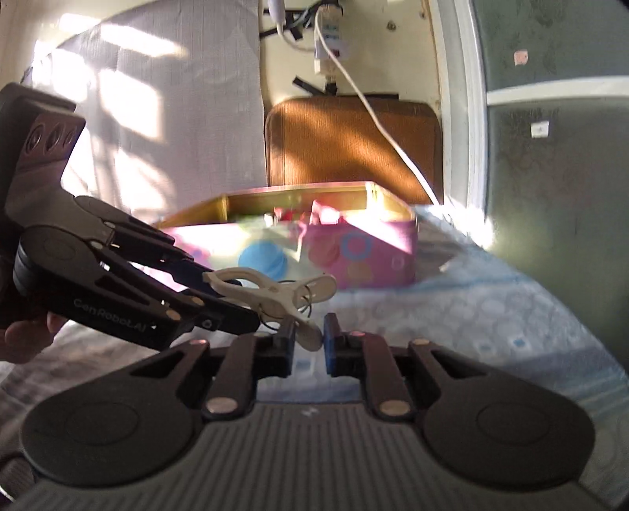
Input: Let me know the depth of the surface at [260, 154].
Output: about 0.574m
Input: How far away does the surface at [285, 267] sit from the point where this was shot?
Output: about 0.283m
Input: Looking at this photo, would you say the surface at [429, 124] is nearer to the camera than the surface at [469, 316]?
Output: no
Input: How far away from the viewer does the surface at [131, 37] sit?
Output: about 0.456m
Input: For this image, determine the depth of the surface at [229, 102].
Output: about 0.538m
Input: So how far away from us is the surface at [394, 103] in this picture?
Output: about 0.531m
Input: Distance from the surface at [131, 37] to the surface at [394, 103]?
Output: about 0.632m
